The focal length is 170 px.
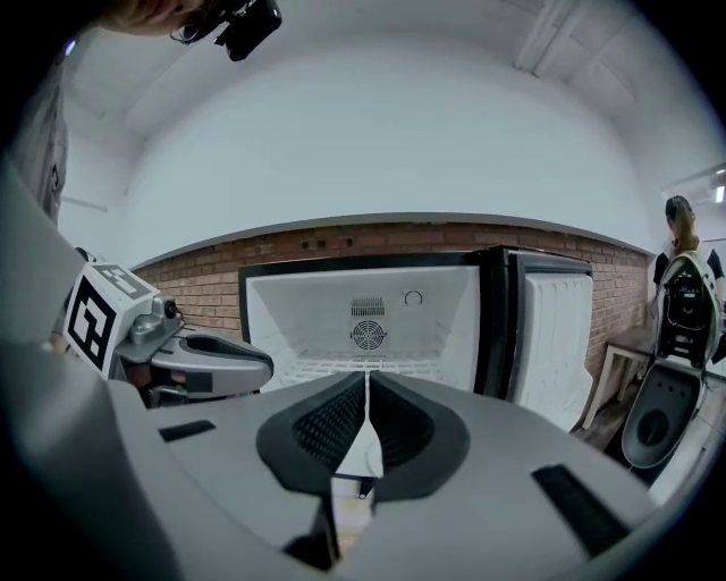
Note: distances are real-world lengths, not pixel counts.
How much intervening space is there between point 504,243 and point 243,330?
2.988ft

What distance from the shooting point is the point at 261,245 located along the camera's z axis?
2.320 ft

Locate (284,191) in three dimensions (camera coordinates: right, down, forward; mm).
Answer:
(-295, -352, 545)

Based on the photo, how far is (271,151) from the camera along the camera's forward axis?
0.547 metres

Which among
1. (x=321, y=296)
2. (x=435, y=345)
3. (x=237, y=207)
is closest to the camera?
(x=435, y=345)

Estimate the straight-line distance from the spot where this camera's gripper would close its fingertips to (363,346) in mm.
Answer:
358

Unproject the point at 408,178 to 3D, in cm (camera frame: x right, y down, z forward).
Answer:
(14.8, -36.3, 50.8)

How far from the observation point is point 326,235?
67.6 cm

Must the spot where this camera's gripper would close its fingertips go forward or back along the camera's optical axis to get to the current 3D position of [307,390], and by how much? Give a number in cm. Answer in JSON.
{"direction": "back", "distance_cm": 3.3}

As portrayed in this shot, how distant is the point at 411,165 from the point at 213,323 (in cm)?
118.9

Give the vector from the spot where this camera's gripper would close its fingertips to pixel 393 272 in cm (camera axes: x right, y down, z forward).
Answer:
(4.7, -7.3, 13.2)

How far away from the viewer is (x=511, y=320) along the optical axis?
173mm

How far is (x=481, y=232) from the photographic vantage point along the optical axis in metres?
0.604

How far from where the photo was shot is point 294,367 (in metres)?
0.366

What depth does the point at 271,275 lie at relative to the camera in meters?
0.263

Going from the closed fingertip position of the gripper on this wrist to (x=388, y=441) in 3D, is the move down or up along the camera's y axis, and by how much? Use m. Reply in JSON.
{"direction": "down", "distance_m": 0.034}

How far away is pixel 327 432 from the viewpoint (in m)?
0.064

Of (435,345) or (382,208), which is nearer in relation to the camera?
(435,345)

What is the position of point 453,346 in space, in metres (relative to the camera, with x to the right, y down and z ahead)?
(0.168, 0.113, 0.295)

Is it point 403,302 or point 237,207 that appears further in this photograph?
point 237,207

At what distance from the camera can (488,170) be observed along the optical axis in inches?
18.98

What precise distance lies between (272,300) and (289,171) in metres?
0.519

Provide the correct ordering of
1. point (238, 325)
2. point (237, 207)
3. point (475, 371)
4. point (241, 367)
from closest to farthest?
point (241, 367) < point (475, 371) < point (237, 207) < point (238, 325)

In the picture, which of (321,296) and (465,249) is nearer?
(321,296)

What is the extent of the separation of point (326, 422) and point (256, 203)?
740 mm

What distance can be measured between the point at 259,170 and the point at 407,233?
2.162ft

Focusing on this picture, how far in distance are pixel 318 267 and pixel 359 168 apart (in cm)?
46.7
